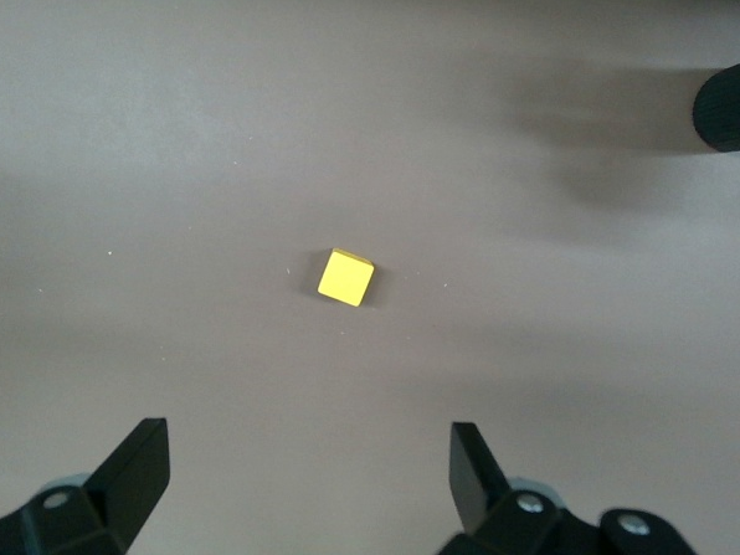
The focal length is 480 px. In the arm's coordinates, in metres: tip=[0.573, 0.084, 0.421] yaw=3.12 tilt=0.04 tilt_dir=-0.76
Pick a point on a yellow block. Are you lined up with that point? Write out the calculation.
Yellow block: pixel (347, 275)
Spot straight below the gripper: (343, 282)
Offset right in the picture ≈ 0.004 m
Offset up in the picture ≈ 0.009 m
Picture right, in the arm's axes = (cos(yaw), sin(yaw)) = (cos(3.12), sin(3.12)) = (-1.000, 0.022)
Picture up, in the arm's axes = (-sin(yaw), cos(yaw)) = (-0.022, -1.000)
Move = offset right * picture right + offset up * picture up = 0.004 * (-1.000, 0.022) + 0.009 * (-0.022, -1.000) = (-0.004, -0.009) m
Goal = tip + move = (0.573, 0.084) + (-0.004, -0.009) = (0.569, 0.075) m
Length of the move = sqrt((-0.004)^2 + (-0.009)^2) = 0.010 m
Lined up (within 0.02 m)? 0.010 < 0.02, so yes
